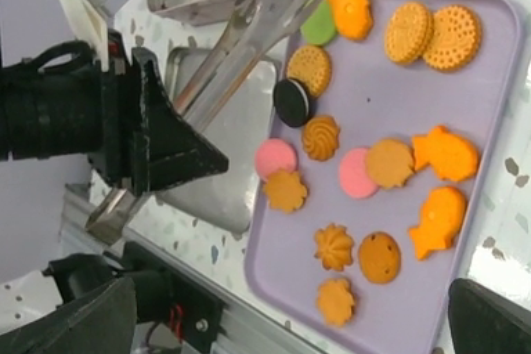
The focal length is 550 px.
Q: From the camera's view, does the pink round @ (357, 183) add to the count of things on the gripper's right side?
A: Yes
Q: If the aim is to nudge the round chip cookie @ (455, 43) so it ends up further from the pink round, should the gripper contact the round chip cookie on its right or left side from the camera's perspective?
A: Left
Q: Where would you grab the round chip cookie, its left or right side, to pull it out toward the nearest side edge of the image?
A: Right
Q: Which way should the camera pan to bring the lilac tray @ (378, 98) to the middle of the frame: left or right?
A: Right
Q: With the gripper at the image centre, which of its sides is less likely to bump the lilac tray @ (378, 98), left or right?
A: Left
